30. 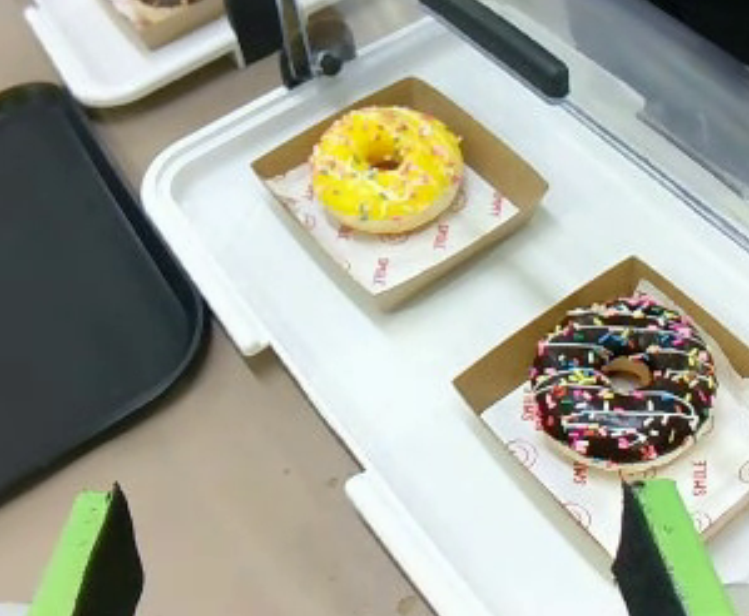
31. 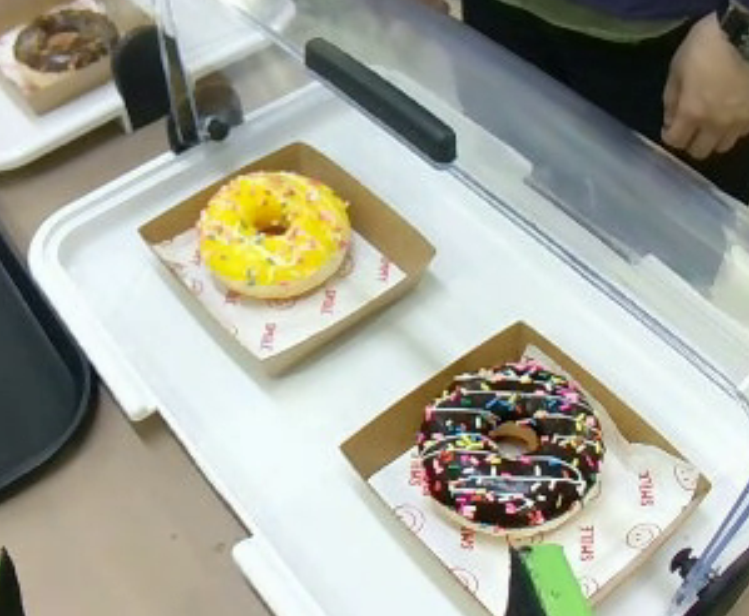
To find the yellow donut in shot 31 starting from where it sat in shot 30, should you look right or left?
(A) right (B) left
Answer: B
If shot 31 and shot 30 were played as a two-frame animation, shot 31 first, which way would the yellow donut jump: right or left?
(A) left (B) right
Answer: B
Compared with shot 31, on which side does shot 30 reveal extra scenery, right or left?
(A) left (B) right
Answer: A
